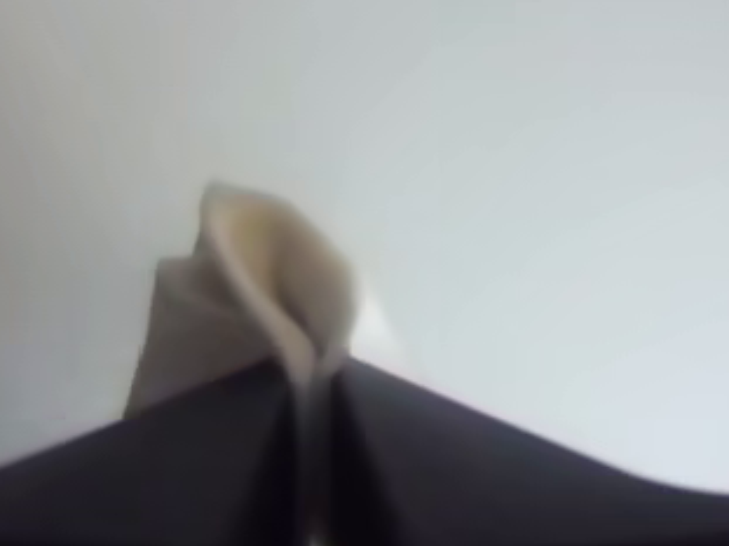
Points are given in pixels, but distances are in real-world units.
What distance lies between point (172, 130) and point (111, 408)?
0.204 meters

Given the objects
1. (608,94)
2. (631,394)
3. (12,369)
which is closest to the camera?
(12,369)

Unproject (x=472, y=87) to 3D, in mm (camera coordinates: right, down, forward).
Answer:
(84, -141, 608)

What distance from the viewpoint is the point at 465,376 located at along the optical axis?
0.686 metres

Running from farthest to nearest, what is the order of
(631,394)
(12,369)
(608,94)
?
(631,394), (608,94), (12,369)

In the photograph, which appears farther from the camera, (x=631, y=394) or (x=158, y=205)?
(x=631, y=394)

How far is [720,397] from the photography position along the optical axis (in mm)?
873

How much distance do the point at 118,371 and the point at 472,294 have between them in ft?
0.948

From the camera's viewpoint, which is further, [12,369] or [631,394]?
[631,394]

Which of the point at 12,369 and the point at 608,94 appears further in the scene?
the point at 608,94

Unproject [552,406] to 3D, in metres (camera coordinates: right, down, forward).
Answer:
(0.177, 0.129, 0.747)

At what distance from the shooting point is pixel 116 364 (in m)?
0.547

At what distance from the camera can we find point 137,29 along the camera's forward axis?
0.484 m

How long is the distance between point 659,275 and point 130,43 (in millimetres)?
542

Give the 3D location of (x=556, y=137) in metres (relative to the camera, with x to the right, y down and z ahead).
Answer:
(0.162, -0.111, 0.657)

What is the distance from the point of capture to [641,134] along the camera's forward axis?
700 millimetres

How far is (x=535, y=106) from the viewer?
63.8cm

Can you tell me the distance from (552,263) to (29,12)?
0.468 metres

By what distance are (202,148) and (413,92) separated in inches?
6.45

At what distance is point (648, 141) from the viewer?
70.5 cm

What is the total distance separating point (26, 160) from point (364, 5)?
0.256 metres

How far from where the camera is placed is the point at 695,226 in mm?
767

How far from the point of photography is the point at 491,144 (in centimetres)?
62.9
